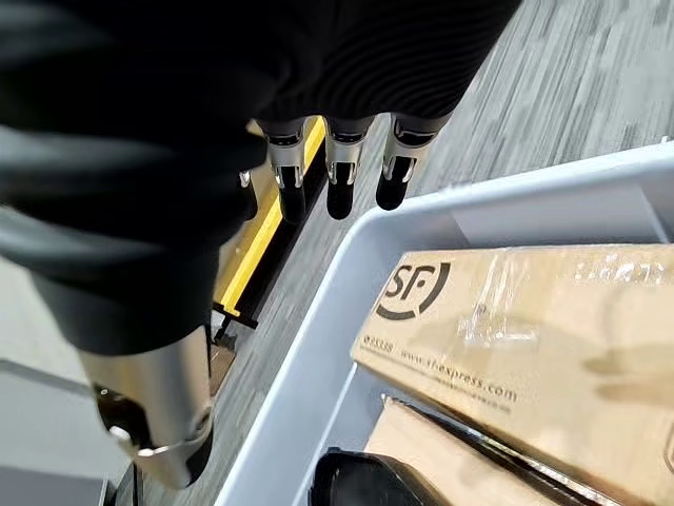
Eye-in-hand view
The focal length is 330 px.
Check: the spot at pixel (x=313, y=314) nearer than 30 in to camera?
Yes.
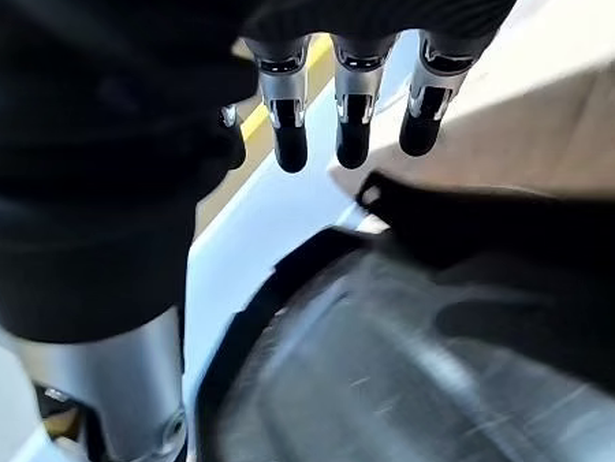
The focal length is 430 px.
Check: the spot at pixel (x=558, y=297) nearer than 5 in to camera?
No.
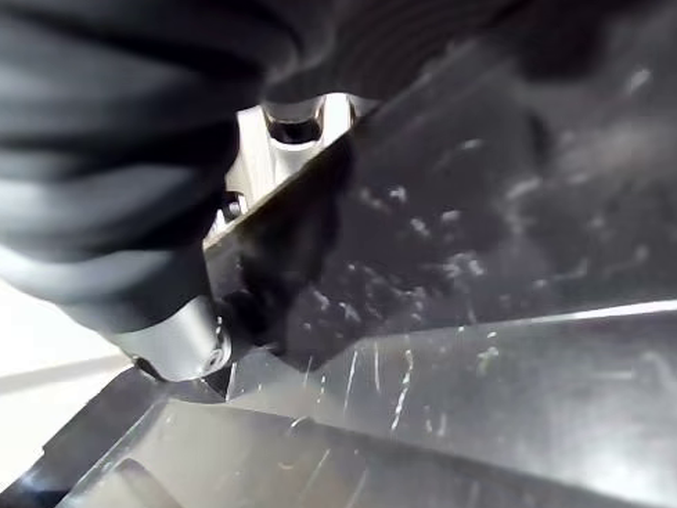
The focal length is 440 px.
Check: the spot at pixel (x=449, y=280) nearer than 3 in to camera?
No.
